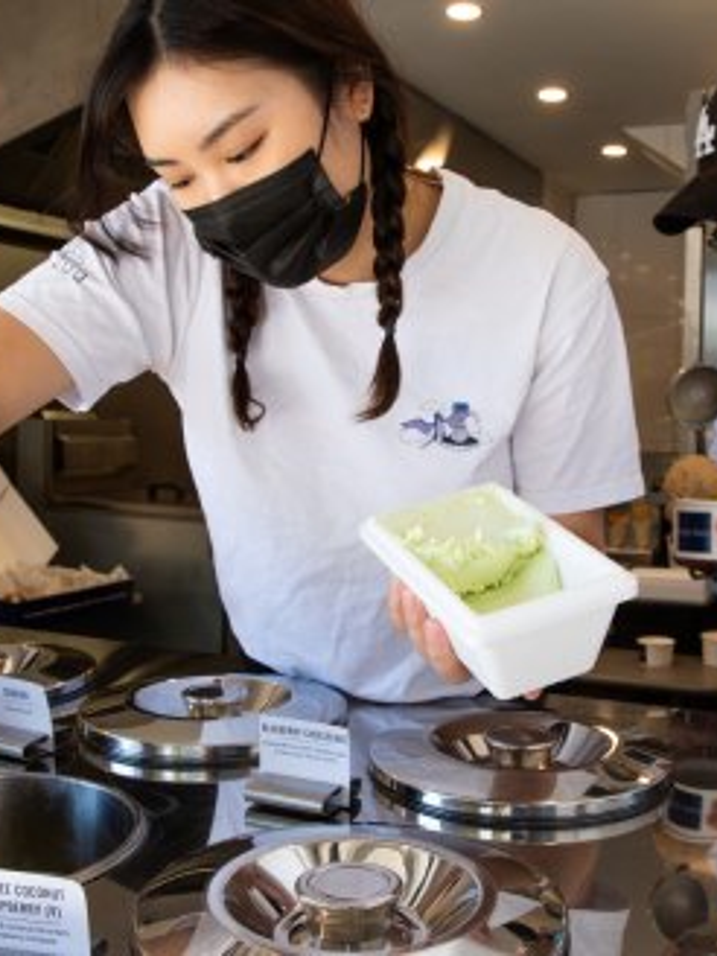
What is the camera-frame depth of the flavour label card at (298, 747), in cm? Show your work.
Edge pixels: (257, 742), (351, 758)
Real size across the view ≈ 7.7 cm
Size in the image = √((351 − 257)² + (758 − 742)²) = 95 px
Focal length ≈ 1170 px
Depth = focal length × real size / size in the image = 1170 × 7.7 / 95 = 94.8 cm
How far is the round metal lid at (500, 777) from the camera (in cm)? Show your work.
Edge pixels: (367, 764), (670, 775)
Real size across the view ≈ 24.7 cm
Size in the image = √((670 − 367)² + (775 − 764)²) = 303 px
Depth = focal length × real size / size in the image = 1170 × 24.7 / 303 = 95.4 cm
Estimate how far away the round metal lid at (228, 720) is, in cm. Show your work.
Edge pixels: (78, 719), (344, 719)
Real size across the view ≈ 25.3 cm
Size in the image = 344 − 78 = 266 px
Depth = focal length × real size / size in the image = 1170 × 25.3 / 266 = 111.3 cm
